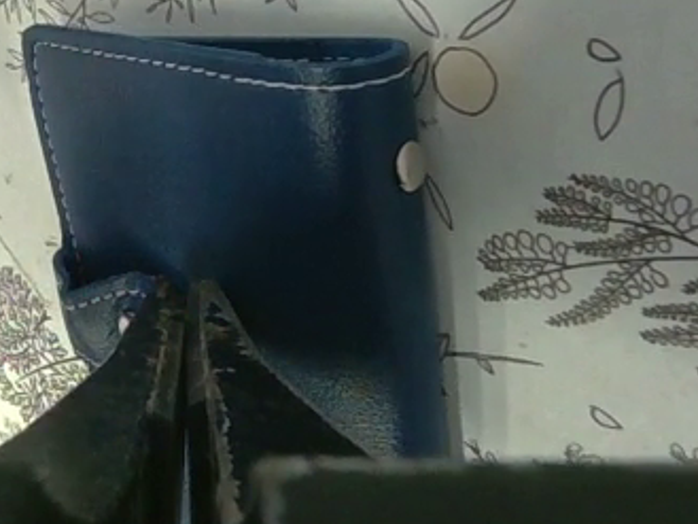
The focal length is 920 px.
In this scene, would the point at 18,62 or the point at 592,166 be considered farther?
the point at 18,62

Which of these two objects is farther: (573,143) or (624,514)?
(573,143)

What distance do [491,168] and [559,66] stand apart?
1.7cm

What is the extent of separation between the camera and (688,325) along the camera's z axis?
0.117 meters

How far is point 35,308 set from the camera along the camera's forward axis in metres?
0.222

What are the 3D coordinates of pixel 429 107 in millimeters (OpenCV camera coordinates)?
(10, -21, 125)

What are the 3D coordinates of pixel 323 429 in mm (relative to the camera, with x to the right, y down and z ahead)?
(-3, 16, 89)

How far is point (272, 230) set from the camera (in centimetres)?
13.3

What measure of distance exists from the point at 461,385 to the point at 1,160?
120 mm

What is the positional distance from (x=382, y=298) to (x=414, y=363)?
0.012 m

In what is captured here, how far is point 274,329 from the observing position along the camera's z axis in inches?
5.59

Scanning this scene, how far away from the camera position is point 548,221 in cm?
12.3

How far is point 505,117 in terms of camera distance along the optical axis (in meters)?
0.119

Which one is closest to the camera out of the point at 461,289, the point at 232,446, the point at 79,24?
the point at 232,446

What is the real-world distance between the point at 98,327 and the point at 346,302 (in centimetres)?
5.7

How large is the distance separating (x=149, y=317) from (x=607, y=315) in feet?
0.194

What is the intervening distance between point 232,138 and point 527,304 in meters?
0.046

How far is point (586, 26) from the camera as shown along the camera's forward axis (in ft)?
0.355

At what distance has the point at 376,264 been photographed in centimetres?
12.7

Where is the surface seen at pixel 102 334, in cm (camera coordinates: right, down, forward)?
(-4.5, 1.3, 16.6)

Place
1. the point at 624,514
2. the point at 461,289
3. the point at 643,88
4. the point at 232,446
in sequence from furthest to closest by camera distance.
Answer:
the point at 461,289 > the point at 643,88 > the point at 232,446 > the point at 624,514

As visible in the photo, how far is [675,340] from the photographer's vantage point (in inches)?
4.69

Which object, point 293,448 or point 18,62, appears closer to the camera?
point 293,448
